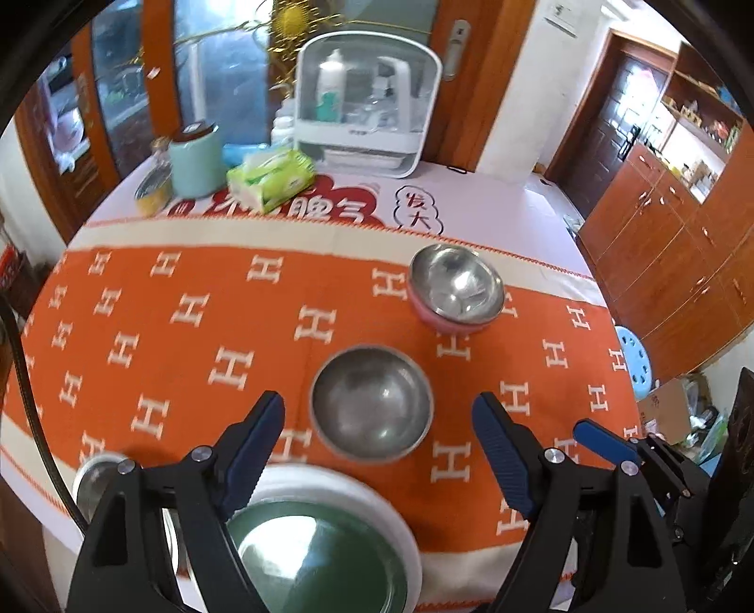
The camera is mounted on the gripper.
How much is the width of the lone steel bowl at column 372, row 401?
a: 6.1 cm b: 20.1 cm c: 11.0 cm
c

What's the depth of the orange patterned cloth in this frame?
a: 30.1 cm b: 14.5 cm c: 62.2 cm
a

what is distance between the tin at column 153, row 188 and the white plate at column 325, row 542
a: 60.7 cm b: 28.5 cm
a

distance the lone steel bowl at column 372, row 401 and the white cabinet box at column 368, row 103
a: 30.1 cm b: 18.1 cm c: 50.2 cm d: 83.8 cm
c

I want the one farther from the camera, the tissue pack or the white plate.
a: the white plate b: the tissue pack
b

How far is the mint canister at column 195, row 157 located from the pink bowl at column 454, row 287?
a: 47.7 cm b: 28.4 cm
a

